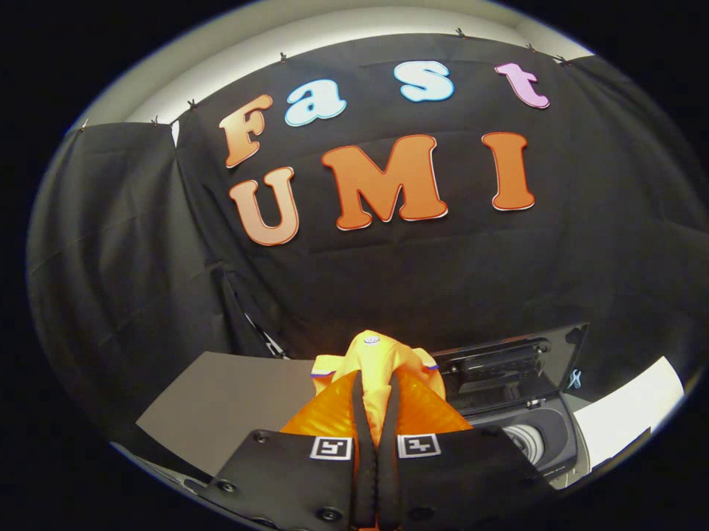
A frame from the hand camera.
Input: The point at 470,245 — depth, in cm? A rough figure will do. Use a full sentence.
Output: Measured from the camera, the point at 470,245 is 74 centimetres away.
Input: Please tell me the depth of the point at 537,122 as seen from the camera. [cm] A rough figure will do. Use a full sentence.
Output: The range from the camera to the point at 537,122 is 50 centimetres.
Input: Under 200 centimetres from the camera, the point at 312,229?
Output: yes
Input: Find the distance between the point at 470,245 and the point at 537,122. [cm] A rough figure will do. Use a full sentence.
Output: A straight line from the point at 470,245 to the point at 537,122 would be 61 centimetres long.
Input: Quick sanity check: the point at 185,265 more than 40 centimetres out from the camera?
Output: yes
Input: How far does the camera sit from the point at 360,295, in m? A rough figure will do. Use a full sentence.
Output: The distance from the camera to the point at 360,295 is 0.94 metres.
